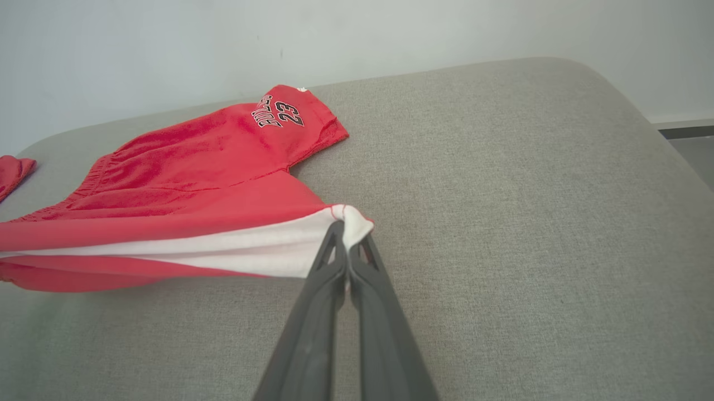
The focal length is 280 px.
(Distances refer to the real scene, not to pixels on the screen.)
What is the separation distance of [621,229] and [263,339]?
0.32m

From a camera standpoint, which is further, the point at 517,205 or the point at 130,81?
the point at 130,81

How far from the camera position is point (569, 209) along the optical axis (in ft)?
0.79

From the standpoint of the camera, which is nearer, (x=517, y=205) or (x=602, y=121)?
(x=517, y=205)

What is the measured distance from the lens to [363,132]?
0.33 metres

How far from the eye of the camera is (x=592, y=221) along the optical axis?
23.1cm

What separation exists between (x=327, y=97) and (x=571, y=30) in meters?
0.47

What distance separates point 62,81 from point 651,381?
3.391 feet

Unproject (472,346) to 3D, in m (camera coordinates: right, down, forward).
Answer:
(0.084, 0.091, 0.197)

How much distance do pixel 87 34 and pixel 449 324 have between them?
792mm

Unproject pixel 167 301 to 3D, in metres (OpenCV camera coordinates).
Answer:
(-0.174, 0.073, 0.245)

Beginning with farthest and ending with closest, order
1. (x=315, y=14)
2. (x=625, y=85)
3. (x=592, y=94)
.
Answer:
1. (x=625, y=85)
2. (x=315, y=14)
3. (x=592, y=94)

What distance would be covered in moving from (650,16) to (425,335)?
0.69 m

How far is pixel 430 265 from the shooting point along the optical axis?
0.23 metres

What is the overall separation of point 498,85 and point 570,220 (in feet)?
0.72

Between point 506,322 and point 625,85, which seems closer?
point 506,322

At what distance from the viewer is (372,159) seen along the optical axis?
0.30m

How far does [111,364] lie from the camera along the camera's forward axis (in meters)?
0.23

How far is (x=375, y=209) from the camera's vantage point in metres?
0.26

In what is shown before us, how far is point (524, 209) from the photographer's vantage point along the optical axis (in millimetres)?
244

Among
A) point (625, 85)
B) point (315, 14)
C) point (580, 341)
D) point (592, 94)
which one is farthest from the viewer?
point (625, 85)

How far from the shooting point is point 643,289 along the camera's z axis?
0.20 meters

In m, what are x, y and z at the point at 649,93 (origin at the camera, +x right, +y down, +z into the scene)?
(0.630, -0.278, 0.550)
